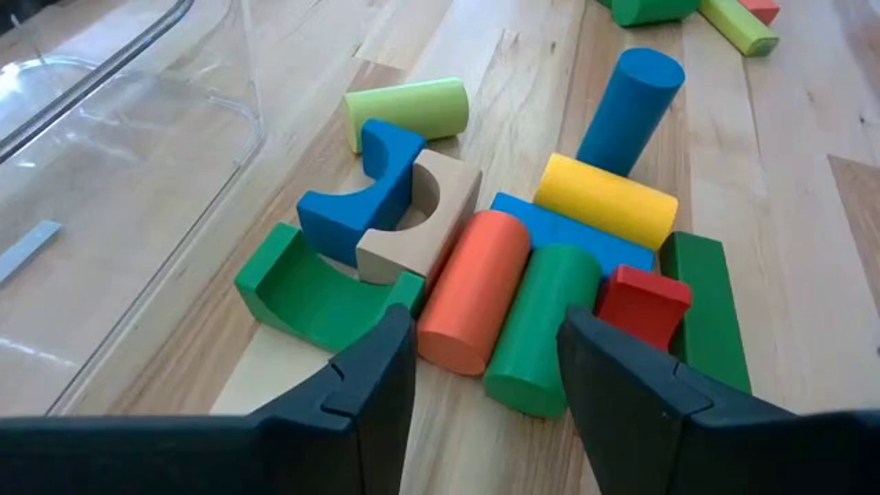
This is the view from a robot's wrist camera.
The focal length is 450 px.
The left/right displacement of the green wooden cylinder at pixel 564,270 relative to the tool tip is 3 cm right.
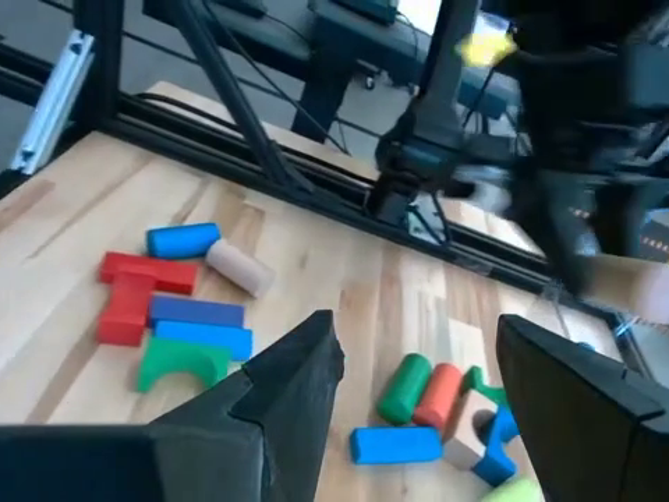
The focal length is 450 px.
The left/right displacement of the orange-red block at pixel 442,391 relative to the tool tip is 4 cm right.
